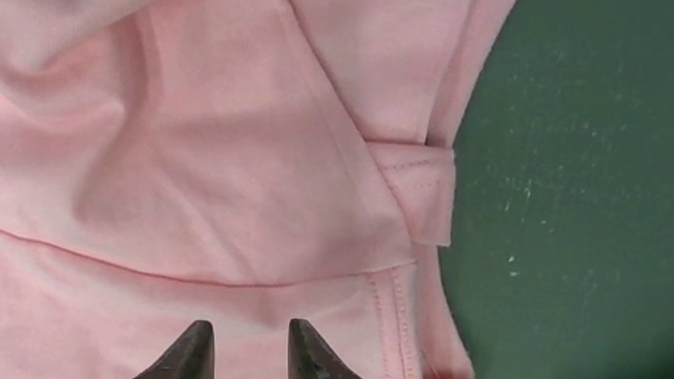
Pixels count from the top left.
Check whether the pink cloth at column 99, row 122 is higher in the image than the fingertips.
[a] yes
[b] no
[a]
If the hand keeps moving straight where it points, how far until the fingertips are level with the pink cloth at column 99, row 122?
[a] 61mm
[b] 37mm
[a]
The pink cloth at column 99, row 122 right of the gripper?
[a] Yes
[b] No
[b]
